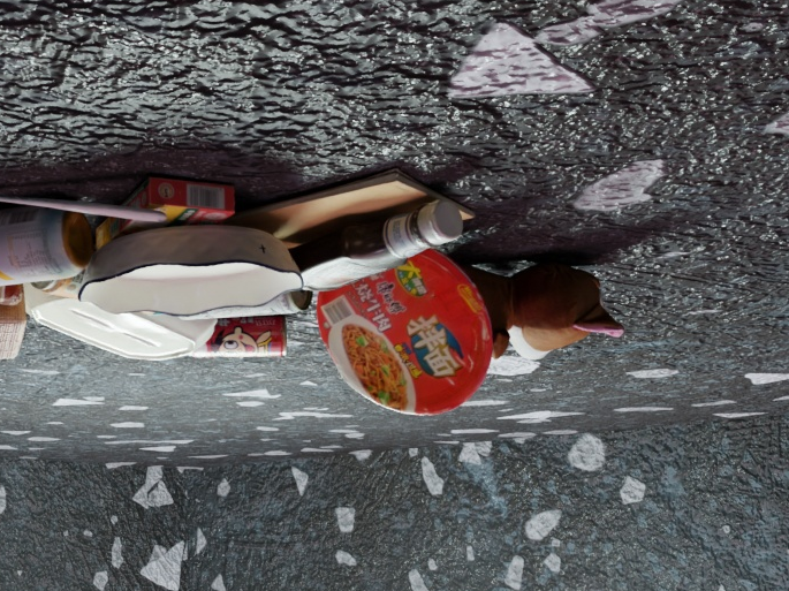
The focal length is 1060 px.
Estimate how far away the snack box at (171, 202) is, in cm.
93.9
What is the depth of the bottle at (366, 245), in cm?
96.8
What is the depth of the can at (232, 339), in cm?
137.7
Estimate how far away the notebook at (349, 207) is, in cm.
97.4
